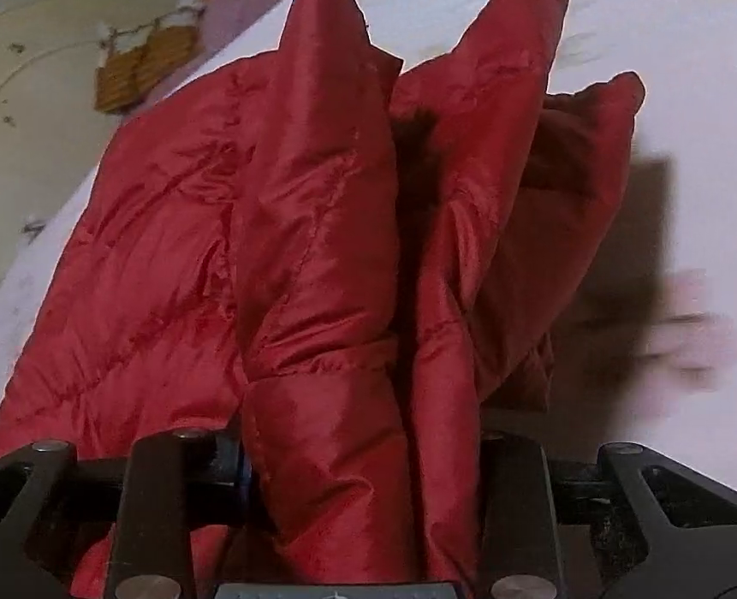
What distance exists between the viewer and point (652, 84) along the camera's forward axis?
24.3 centimetres

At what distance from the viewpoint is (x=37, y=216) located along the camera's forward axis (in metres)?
1.50

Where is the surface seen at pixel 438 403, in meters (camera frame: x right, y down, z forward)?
(0.012, 0.017, 0.105)

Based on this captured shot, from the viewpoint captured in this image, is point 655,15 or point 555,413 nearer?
point 555,413

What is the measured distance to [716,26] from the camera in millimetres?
227

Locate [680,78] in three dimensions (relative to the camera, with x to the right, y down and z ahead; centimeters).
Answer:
(13.1, -8.9, 23.3)

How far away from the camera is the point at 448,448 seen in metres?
0.10

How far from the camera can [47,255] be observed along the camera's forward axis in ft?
2.62

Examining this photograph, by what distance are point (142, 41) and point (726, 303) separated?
2039 millimetres

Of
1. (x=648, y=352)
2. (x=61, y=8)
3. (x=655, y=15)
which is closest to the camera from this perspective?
(x=648, y=352)

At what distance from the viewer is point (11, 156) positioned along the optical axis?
1488 millimetres

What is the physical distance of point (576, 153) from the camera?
0.501 feet

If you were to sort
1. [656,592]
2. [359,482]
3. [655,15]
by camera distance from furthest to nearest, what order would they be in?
[655,15] → [359,482] → [656,592]

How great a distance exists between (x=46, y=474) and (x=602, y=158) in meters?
0.14

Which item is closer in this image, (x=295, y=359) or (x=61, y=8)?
(x=295, y=359)

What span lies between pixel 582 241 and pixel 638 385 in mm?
76

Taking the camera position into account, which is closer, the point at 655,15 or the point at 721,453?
the point at 721,453

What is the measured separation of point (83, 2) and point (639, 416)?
2251 millimetres

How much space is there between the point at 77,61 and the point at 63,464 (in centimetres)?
205.5

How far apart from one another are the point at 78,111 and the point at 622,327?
1881mm

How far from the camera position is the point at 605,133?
155mm

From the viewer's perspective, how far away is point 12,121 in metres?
1.52

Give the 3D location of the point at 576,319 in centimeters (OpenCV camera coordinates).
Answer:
(7.5, 0.8, 22.4)
